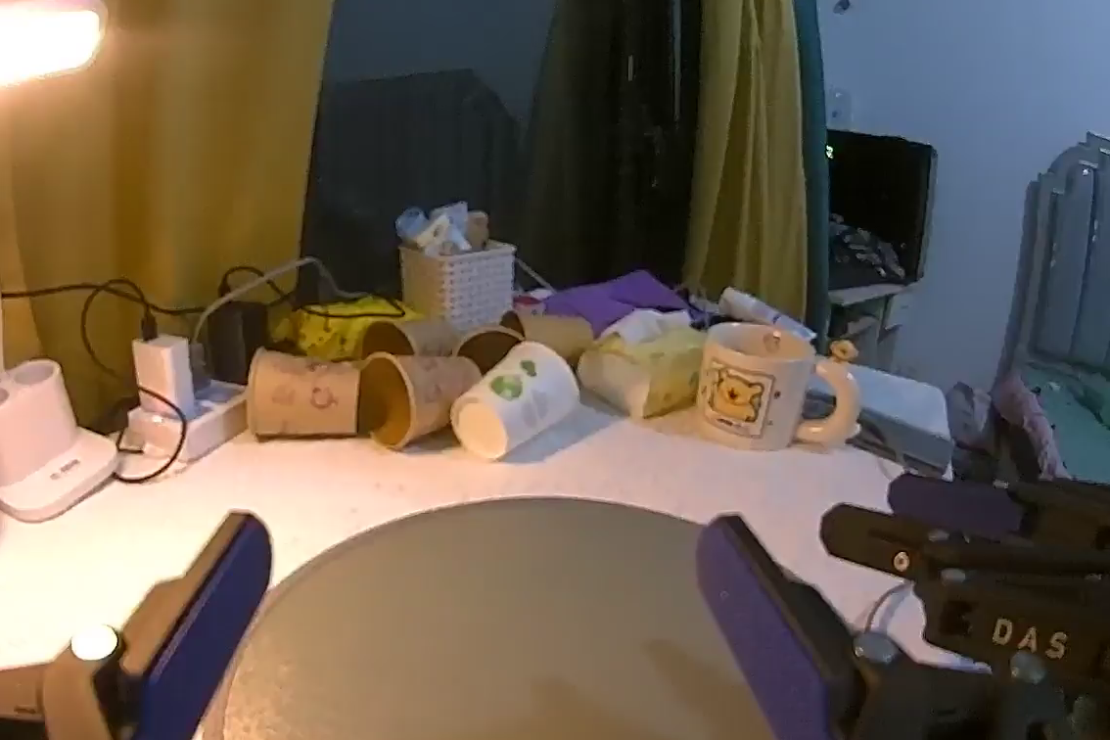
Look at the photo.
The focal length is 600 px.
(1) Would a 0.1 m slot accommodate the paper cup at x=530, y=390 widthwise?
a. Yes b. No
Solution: a.
